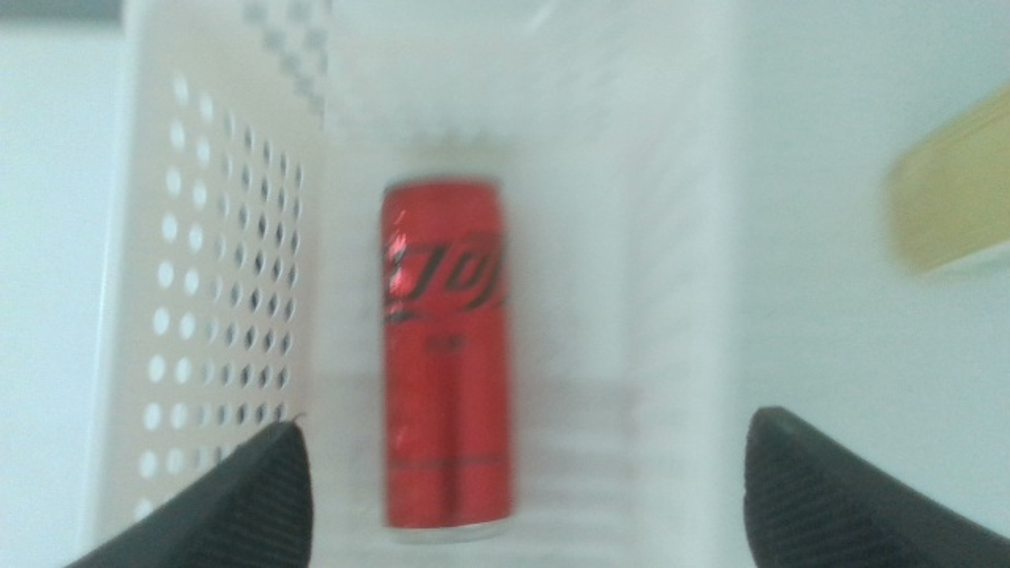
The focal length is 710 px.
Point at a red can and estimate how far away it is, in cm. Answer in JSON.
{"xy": [447, 355], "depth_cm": 26.5}
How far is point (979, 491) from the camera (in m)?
0.321
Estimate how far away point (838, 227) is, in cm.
33.9
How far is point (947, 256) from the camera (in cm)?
32.4
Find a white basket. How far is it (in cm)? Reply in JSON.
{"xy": [205, 316], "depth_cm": 23.5}
